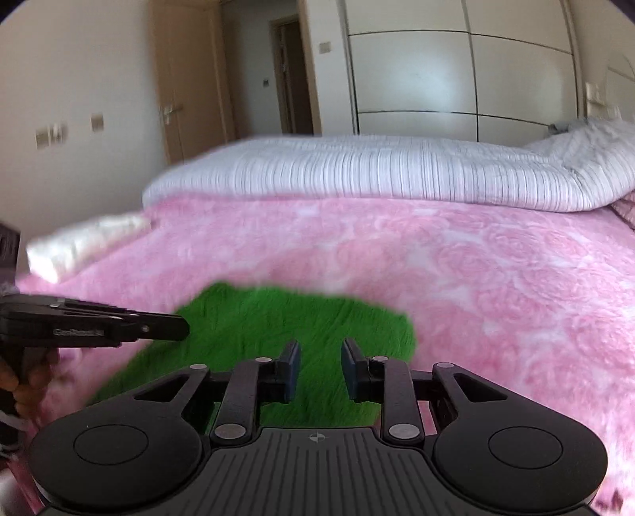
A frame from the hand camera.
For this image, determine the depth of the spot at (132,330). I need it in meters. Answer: The distance from the camera to the spot at (132,330) is 0.21 meters.
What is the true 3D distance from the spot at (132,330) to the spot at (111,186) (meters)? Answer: The actual distance between the spot at (132,330) and the spot at (111,186) is close to 1.51 meters.
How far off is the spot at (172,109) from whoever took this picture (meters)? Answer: The z-distance from the camera to the spot at (172,109) is 1.39 meters.
